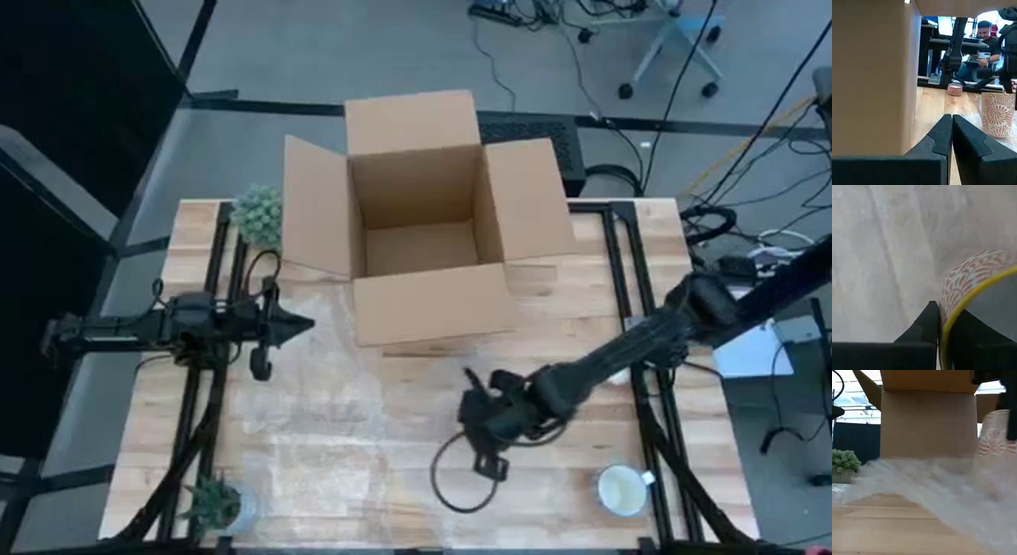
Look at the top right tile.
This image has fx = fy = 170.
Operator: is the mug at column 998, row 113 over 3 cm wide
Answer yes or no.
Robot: Yes
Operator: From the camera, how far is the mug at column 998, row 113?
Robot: Around 39.9 cm
